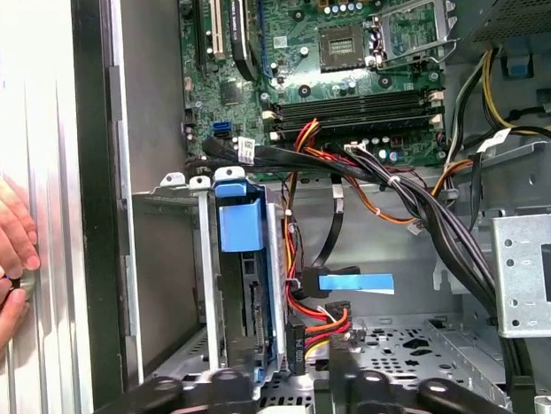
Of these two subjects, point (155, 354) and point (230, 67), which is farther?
point (230, 67)

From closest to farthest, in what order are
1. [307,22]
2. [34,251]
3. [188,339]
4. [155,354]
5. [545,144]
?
[545,144], [155,354], [188,339], [307,22], [34,251]

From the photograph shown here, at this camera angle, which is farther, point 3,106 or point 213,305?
point 3,106

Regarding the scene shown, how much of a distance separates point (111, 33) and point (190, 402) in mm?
197

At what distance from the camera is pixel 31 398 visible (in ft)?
1.25

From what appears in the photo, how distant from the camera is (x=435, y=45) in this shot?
30.6cm

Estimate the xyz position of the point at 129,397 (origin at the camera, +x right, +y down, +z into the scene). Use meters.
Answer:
(-0.042, 0.055, 0.099)

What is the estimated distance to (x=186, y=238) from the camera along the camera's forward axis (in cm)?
33.9

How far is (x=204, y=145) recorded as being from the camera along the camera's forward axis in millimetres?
307

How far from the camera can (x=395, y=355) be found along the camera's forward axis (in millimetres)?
268

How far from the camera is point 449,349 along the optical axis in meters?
0.26

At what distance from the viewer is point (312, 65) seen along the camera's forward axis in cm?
33.7

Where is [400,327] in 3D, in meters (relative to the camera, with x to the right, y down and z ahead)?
(0.117, 0.113, 0.327)

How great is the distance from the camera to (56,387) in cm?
37.8

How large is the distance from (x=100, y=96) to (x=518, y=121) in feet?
1.12

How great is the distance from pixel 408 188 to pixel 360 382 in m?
0.18

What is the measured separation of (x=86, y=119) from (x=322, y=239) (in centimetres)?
23.0

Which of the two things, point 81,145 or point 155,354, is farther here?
point 155,354

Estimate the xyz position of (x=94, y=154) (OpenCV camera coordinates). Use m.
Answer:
(-0.100, -0.029, 0.192)

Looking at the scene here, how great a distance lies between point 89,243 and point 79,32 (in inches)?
4.66

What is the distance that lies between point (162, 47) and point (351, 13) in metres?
0.18

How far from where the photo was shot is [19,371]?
0.38 m

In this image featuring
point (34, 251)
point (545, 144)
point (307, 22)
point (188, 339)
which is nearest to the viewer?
point (545, 144)
